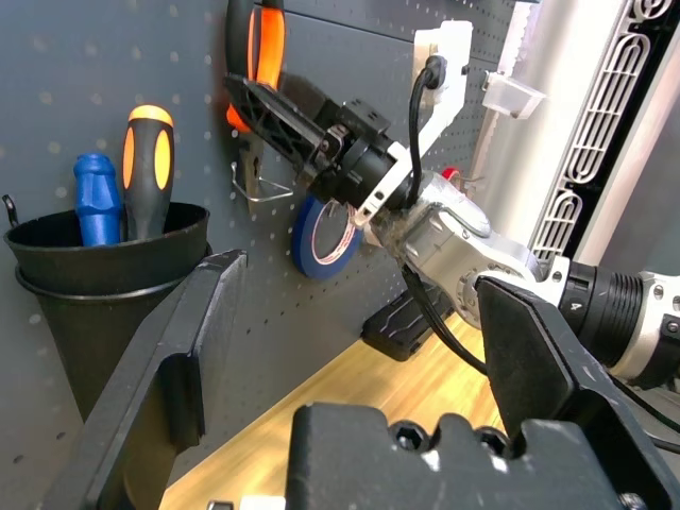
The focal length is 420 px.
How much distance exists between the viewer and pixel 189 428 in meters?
0.089

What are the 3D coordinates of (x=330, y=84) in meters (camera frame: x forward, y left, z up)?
(0.392, 0.007, 0.163)

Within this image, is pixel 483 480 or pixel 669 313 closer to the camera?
pixel 483 480

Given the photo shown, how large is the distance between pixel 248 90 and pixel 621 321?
0.277 metres

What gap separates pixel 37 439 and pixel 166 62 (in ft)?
0.832

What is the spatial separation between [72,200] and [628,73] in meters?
0.950

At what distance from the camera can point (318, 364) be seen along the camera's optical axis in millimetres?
526

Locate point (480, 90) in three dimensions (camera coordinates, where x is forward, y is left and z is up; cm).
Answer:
(72.4, -24.7, 29.0)

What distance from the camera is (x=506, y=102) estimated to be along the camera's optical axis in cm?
68.8

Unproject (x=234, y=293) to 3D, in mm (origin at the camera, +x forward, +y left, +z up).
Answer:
(115, 29, -10)

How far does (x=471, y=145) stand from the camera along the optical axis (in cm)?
77.1

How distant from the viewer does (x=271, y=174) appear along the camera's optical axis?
0.365 m

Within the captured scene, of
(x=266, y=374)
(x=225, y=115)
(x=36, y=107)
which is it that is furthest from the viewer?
(x=266, y=374)

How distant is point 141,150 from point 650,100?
0.952 meters

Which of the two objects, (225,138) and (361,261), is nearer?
(225,138)

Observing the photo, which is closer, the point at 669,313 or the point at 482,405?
the point at 669,313

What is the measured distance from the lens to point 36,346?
0.249 meters

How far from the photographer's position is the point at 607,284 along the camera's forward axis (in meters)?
0.265

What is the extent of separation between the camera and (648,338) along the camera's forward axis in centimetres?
24.8

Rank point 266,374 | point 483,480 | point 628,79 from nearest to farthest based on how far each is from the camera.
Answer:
point 483,480 < point 266,374 < point 628,79

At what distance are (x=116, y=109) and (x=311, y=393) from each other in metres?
0.394

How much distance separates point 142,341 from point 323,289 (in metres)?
0.400

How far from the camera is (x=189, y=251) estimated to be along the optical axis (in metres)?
0.205
